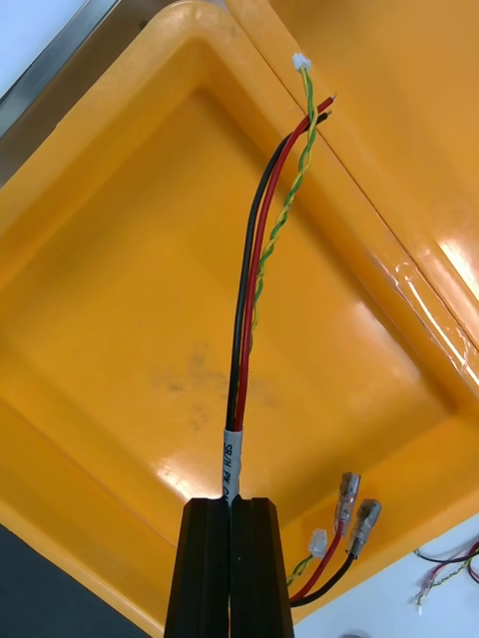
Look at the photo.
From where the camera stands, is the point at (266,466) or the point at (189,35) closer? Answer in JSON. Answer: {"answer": "point at (189,35)"}
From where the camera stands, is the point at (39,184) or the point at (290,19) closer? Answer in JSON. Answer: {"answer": "point at (39,184)"}
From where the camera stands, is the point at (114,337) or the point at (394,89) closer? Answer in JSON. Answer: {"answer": "point at (394,89)"}
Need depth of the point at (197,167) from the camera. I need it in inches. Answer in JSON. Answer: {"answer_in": 10.0}
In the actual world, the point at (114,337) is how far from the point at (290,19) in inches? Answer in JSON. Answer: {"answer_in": 9.1}
